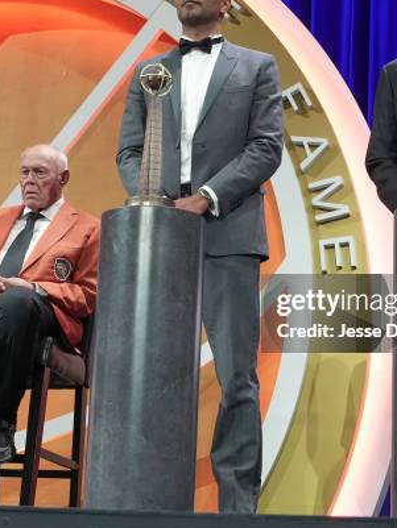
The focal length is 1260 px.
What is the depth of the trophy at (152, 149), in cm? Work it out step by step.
Endpoints: (151, 62), (149, 205)
Physical size ≈ 29.1 cm
Size in the image = √((151 − 149)² + (205 − 62)²) = 143 px
Depth = focal length × physical size ÷ size in the image = 1260 × 29.1 ÷ 143 = 256.4 cm
